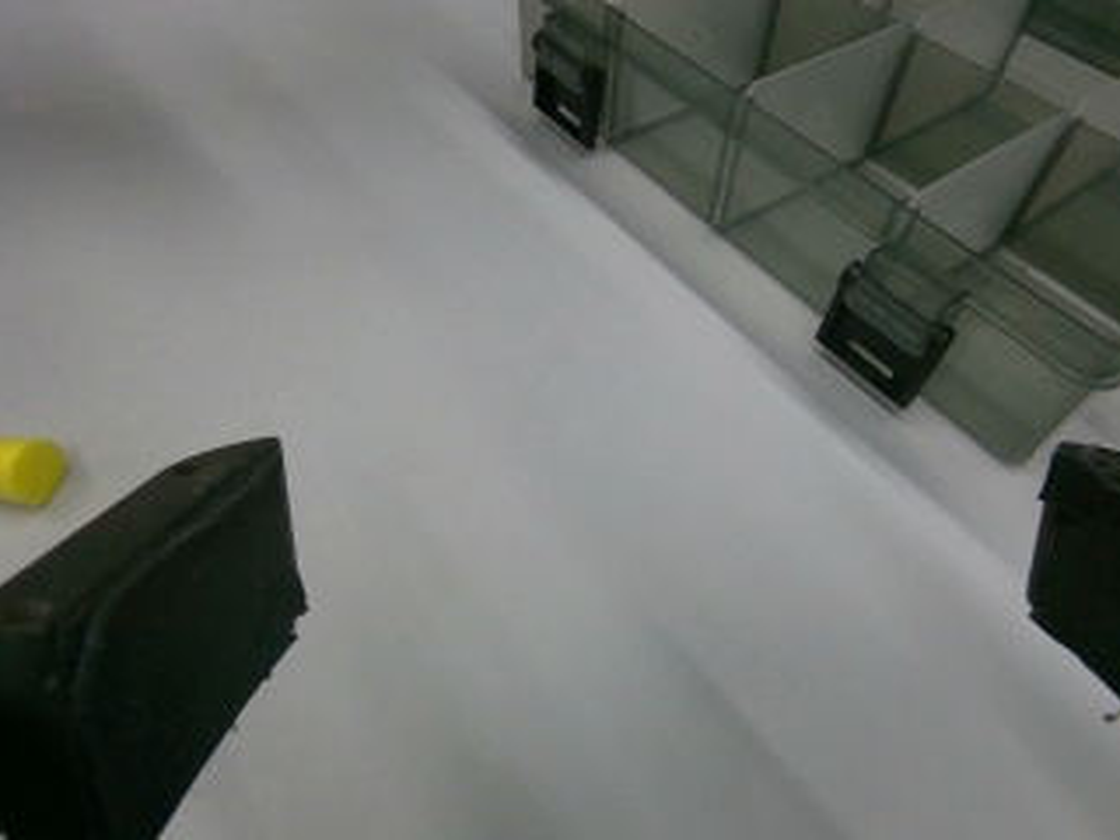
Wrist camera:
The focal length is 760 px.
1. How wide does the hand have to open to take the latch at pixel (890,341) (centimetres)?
Probably around 2.6 cm.
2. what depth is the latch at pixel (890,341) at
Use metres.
About 0.163 m from the camera.
